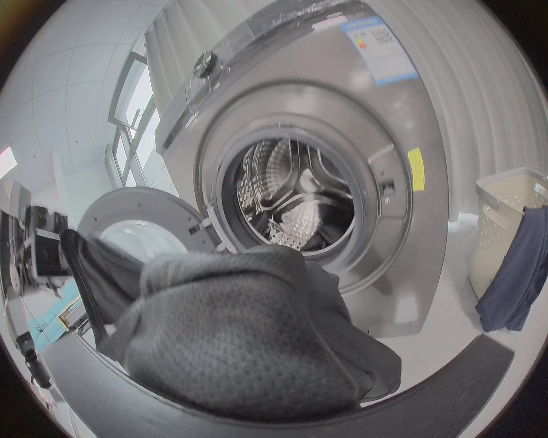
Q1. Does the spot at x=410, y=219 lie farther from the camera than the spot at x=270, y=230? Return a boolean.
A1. False

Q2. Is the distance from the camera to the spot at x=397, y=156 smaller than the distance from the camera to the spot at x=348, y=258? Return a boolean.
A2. True

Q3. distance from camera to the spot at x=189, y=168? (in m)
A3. 0.331 m.

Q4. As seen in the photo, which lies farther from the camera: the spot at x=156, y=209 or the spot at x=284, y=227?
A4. The spot at x=284, y=227.

